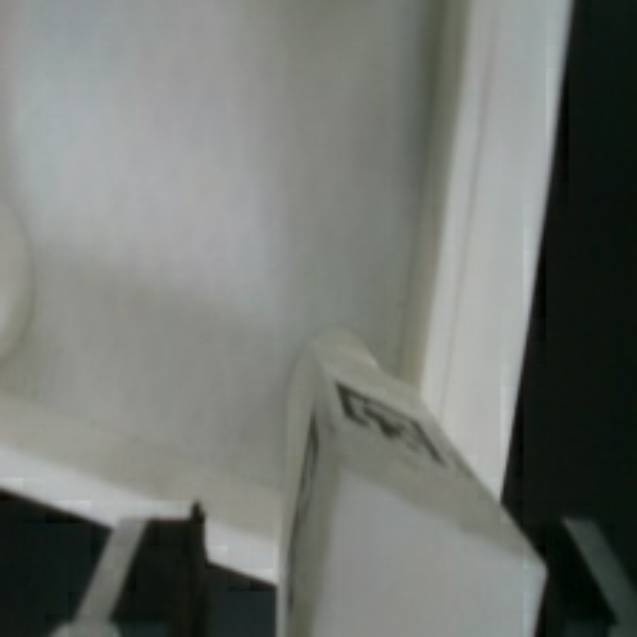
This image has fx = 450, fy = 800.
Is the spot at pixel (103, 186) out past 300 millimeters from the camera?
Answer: No.
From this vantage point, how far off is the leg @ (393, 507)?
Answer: 66 millimeters.
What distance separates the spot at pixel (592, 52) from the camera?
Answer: 155 millimeters.
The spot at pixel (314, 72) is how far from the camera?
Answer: 147 millimeters.
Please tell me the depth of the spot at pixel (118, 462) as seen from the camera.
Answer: 135 millimeters.
